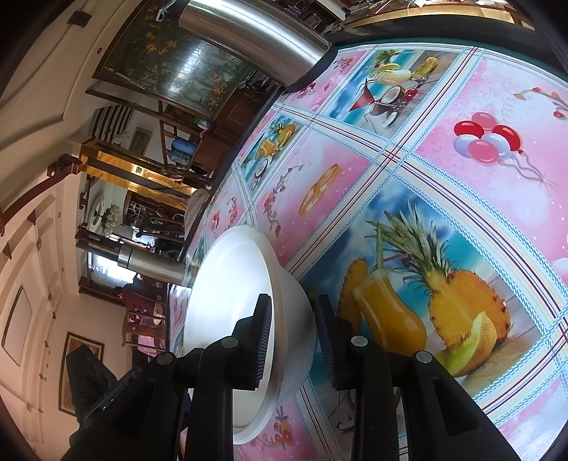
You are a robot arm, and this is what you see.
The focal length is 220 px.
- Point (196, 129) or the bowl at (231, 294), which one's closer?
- Looks like the bowl at (231, 294).
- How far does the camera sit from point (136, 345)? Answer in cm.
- 179.3 cm or so.
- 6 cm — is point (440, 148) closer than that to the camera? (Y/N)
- N
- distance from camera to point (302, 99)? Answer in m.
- Maybe 0.283 m.
